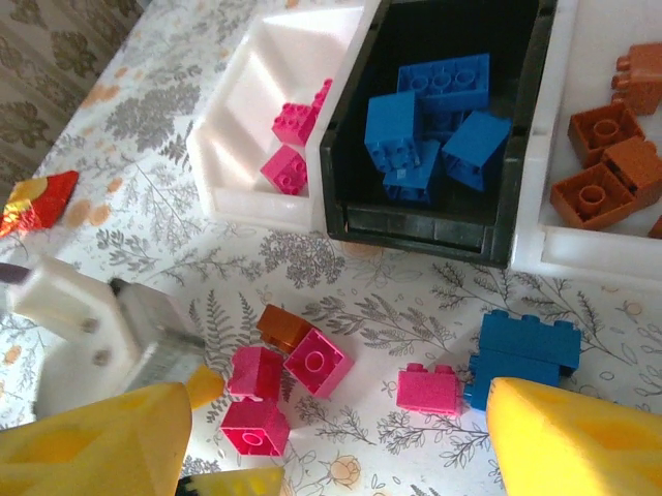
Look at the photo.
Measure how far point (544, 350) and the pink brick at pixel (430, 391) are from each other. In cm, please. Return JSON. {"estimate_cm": 6.2}
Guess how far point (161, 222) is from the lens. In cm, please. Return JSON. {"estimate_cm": 40.4}
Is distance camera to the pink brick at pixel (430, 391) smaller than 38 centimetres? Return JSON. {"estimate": true}
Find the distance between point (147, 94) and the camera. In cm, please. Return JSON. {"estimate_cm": 52.5}
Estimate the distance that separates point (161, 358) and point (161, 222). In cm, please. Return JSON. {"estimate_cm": 29.0}
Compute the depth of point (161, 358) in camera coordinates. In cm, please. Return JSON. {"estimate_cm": 14.4}
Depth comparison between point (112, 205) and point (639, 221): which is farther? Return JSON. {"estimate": "point (112, 205)"}
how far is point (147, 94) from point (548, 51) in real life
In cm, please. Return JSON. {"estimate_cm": 48.1}
